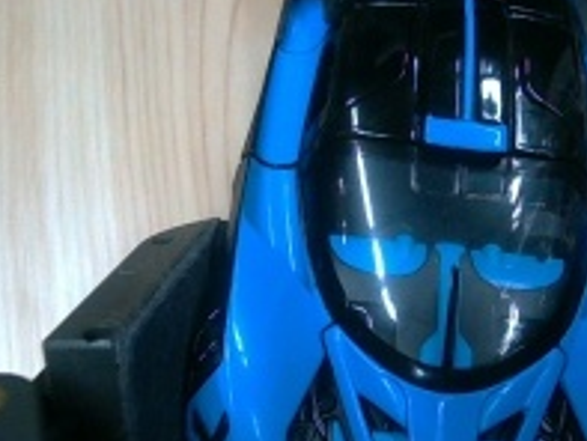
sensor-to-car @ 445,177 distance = 7.9 centimetres.
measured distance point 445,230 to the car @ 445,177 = 0.7 centimetres.
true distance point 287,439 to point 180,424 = 1.4 centimetres.
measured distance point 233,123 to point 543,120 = 7.1 centimetres.
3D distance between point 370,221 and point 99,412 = 3.6 centimetres.
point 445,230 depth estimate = 7.7 centimetres.
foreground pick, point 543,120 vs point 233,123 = Point 543,120.
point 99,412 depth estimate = 6.5 centimetres.
